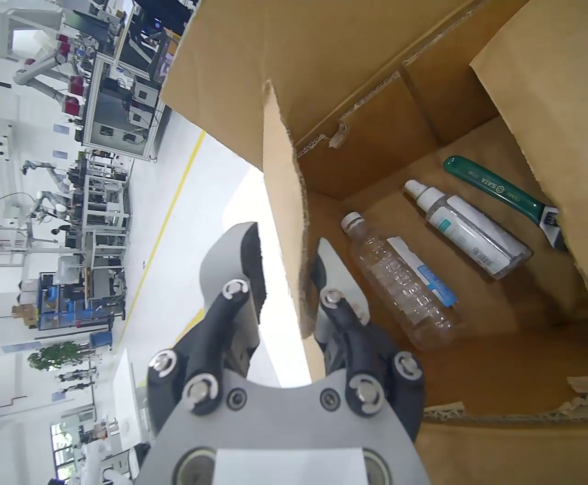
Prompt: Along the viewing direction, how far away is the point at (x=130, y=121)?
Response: Relative to the camera, the point at (x=130, y=121) sits at a depth of 104.6 in.

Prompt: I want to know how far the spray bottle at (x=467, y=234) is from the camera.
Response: The depth of the spray bottle at (x=467, y=234) is 8.3 in.

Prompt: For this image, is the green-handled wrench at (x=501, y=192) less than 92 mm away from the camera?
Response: No.

